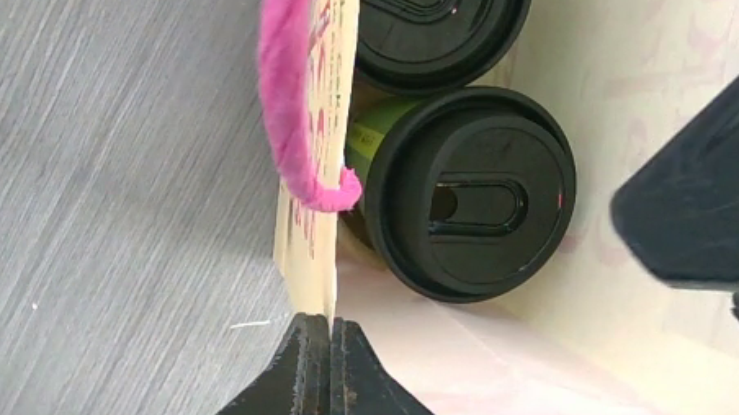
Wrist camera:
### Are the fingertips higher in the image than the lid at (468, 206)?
No.

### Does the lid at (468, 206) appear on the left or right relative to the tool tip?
My answer: right.

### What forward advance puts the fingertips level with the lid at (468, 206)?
Still 0.087m.

